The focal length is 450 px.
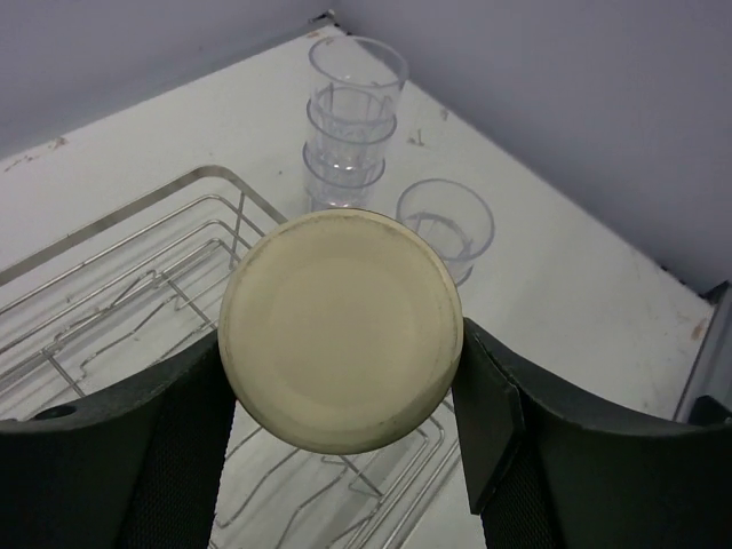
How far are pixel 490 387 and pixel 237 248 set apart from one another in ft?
1.326

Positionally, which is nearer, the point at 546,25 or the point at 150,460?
the point at 150,460

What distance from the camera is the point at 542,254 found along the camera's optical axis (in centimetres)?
56.3

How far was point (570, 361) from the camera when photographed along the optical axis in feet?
1.605

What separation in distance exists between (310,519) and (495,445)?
31.3 cm

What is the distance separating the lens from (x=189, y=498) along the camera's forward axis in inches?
3.74

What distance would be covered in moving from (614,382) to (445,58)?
515mm

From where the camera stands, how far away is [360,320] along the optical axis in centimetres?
11.4

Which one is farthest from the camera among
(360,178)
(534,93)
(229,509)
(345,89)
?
(534,93)

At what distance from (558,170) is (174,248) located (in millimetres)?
541

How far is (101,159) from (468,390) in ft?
1.693

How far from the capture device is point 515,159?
0.654 meters

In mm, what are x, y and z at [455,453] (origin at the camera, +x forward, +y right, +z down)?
(407, 76, 161)

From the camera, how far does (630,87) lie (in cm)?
54.3

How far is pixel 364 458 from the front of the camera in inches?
15.21

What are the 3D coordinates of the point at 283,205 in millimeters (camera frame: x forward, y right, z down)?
(505, -102, -82)

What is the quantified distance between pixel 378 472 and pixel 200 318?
0.700 ft

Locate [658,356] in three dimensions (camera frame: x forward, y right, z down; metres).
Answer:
(0.524, 0.339, 0.093)

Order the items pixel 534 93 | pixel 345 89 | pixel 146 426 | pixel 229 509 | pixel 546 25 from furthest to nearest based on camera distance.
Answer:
pixel 534 93
pixel 546 25
pixel 345 89
pixel 229 509
pixel 146 426

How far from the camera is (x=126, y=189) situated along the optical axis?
471mm

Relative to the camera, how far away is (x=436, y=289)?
0.117 meters

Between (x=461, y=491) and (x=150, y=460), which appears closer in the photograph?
(x=150, y=460)

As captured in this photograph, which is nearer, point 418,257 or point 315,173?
point 418,257
